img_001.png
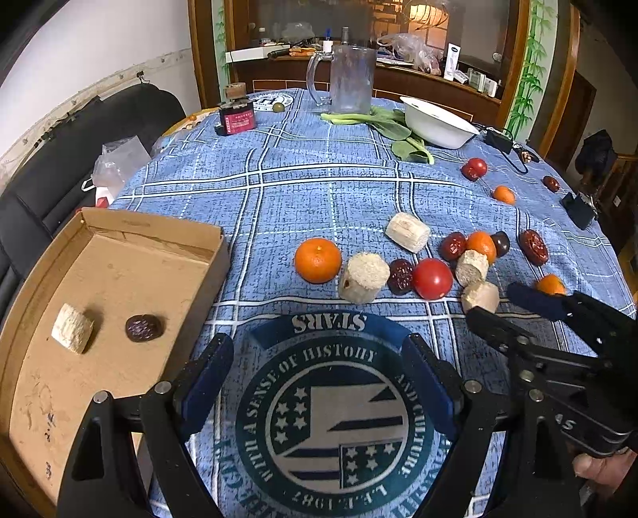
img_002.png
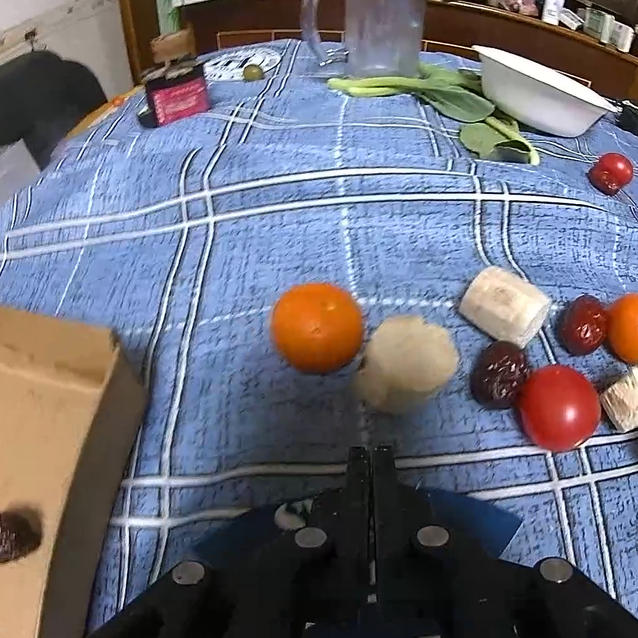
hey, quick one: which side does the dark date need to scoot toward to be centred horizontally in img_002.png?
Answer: Left
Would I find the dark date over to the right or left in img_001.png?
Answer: Left
